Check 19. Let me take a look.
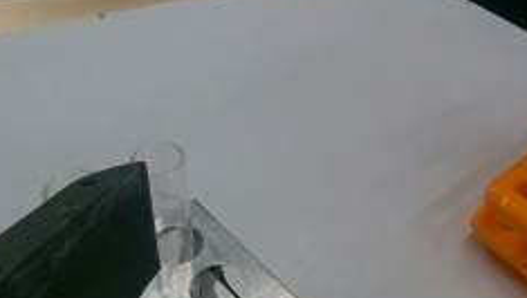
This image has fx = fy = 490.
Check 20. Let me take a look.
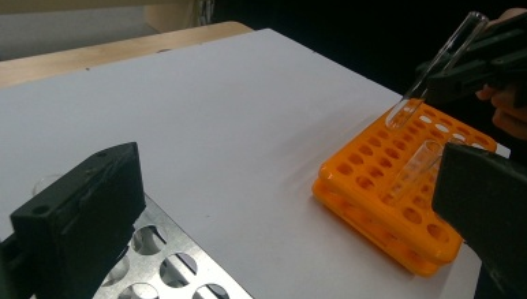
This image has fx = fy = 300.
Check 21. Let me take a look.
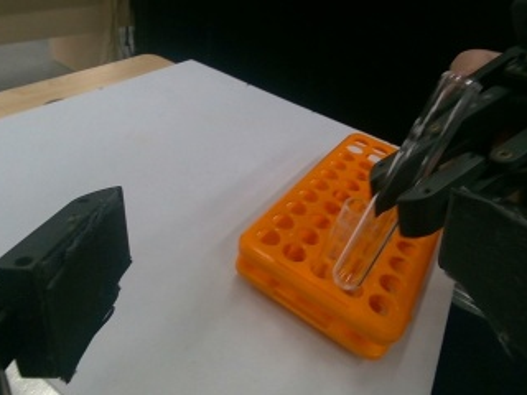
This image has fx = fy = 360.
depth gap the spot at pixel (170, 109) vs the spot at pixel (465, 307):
6.8 inches
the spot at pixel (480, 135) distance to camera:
7.3 inches
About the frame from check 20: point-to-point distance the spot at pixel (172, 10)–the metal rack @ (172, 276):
82.0 inches
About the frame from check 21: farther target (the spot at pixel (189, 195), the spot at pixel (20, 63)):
the spot at pixel (20, 63)
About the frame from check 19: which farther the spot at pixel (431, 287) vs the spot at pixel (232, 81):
the spot at pixel (232, 81)
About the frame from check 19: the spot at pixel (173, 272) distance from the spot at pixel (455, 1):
20.8 inches
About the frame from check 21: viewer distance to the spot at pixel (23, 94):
18.8 inches
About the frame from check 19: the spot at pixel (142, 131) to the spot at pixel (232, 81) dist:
3.3 inches
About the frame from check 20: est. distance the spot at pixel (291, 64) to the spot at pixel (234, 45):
4.5 inches
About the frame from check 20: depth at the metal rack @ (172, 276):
5.7 inches
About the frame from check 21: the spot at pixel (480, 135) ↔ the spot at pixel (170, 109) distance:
15.4 inches
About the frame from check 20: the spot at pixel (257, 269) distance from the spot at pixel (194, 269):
3.8 inches
